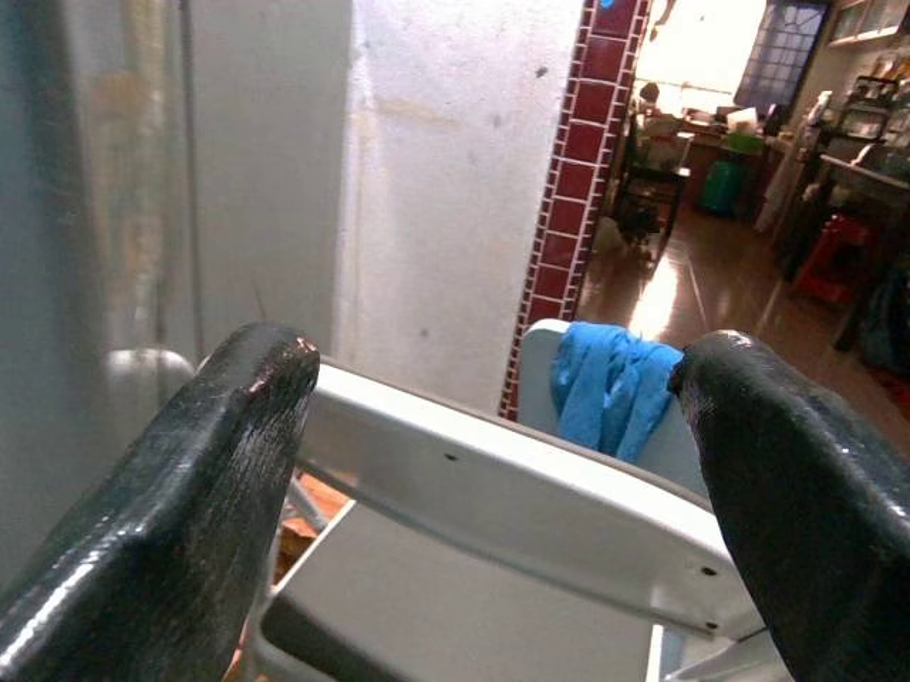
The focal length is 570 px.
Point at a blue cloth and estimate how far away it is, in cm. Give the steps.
Position in the image: (607, 375)
Edges: (552, 368), (664, 409)
Apparent size = √((664 - 552)² + (409 - 368)²) = 119 px
Real size ≈ 13.1 cm
Depth = focal length × real size / apparent size = 570 × 13.1 / 119 = 62.7 cm
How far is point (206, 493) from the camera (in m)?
0.063
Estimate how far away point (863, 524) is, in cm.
6.0
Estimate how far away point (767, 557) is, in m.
0.076
